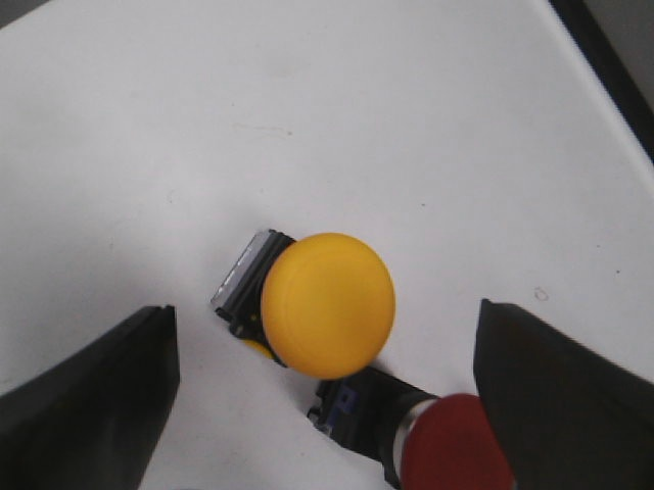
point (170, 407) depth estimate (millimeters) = 108
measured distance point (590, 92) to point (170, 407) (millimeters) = 278
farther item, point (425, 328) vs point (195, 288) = point (425, 328)
